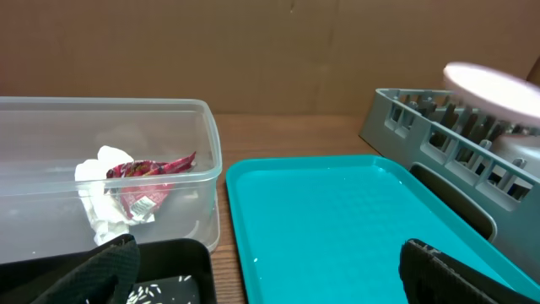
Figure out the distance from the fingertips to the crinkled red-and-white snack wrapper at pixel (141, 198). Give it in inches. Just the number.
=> 7.0
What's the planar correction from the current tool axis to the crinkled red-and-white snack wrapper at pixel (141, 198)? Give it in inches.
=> left by 4.4, down by 2.6
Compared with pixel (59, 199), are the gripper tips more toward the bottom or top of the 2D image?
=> bottom
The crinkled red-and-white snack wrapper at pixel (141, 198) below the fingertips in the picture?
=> no
